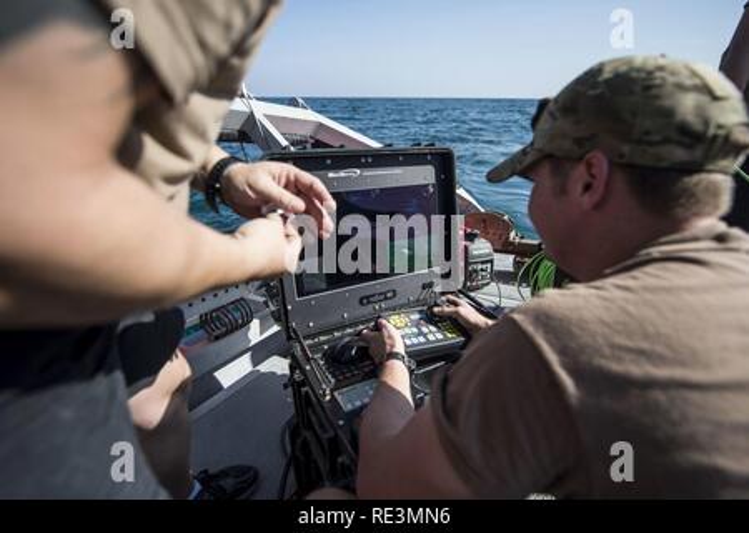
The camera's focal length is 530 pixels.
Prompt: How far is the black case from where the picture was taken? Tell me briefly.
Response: Estimated at 44.4 inches.

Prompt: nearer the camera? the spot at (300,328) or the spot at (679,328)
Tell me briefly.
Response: The spot at (679,328) is nearer.

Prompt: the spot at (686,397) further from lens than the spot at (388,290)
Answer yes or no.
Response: no

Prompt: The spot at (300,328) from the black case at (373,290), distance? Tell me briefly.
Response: Best guess: 7.2 inches.

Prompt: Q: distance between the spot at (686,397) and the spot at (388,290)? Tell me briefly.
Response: It comes to 25.8 inches.

